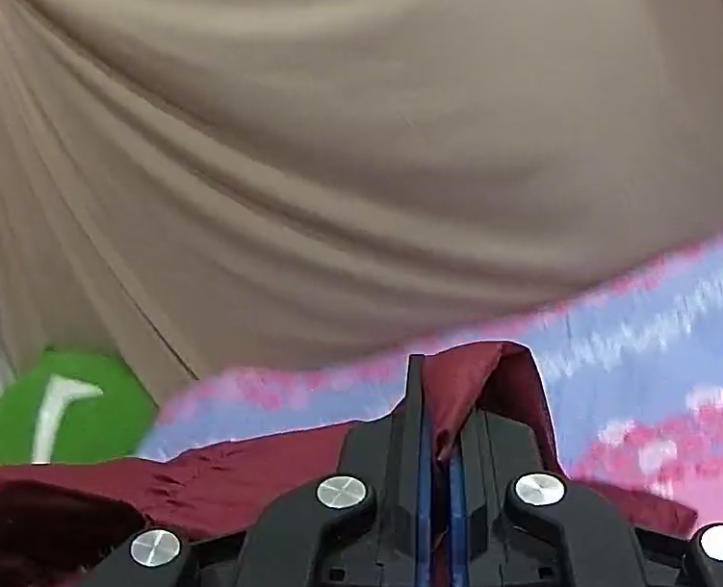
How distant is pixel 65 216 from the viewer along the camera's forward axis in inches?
38.57

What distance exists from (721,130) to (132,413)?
105.6 centimetres

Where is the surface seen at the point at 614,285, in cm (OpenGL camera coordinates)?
(34.0, 0.6, -75.9)

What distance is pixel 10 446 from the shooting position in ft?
3.045

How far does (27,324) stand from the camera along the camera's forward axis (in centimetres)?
107.7

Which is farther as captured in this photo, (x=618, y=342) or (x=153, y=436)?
(x=153, y=436)

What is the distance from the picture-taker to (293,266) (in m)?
0.870

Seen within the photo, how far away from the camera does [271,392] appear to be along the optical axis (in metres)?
0.943

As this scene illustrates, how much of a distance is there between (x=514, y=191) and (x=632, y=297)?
20.8 centimetres

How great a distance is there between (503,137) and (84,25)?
659 millimetres

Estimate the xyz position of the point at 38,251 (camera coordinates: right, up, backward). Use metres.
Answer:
(-0.620, 0.063, -1.026)

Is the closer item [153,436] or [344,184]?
[344,184]

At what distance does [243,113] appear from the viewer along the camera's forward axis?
779 mm

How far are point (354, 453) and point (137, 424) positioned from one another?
3.417ft

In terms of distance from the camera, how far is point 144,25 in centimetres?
76.0

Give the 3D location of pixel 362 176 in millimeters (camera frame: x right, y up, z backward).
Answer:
(0, 154, -785)

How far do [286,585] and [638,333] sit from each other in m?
0.672

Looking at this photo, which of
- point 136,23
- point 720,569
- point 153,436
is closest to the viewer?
point 720,569

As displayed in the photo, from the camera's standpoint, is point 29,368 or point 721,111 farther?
point 29,368

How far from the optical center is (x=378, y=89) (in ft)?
2.366

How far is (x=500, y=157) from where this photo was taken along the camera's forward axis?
2.386 ft

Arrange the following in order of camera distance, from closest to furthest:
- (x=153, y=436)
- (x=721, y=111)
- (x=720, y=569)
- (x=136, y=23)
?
(x=720, y=569) → (x=721, y=111) → (x=136, y=23) → (x=153, y=436)

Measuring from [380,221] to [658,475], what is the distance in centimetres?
49.1
